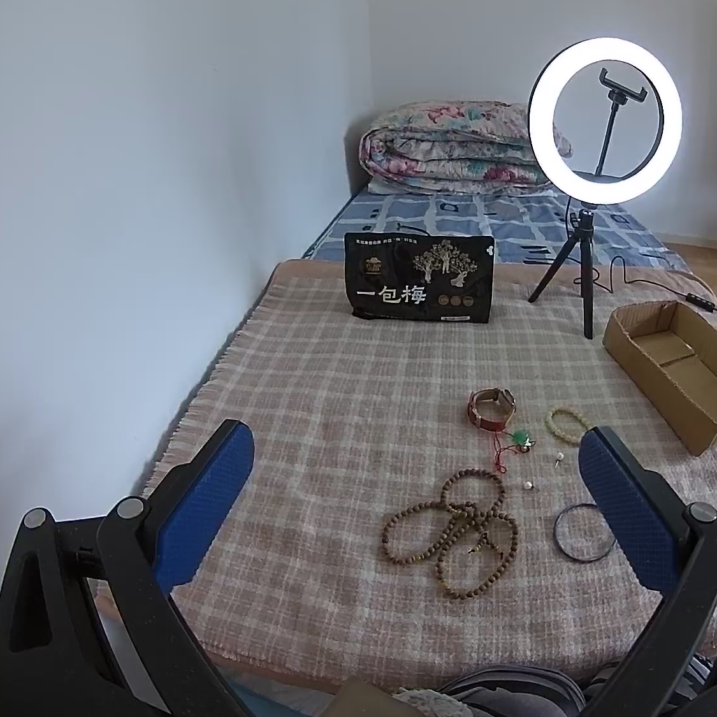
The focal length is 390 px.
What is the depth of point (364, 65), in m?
1.396
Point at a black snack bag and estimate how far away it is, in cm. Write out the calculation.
Pixel: (419, 279)
Edges: (344, 274), (492, 280)
Size in the image = √((492 - 344)² + (280 - 274)²) = 148 px
Actual size ≈ 23.6 cm
Depth = focal length × actual size / size in the image = 390 × 23.6 / 148 = 62.2 cm
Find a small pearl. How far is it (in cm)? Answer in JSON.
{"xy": [529, 486], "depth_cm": 37.2}
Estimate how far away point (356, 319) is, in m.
0.653
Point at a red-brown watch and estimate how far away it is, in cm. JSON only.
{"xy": [491, 408], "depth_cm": 47.9}
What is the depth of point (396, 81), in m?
1.560
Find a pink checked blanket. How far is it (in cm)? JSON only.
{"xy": [316, 422], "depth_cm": 46.3}
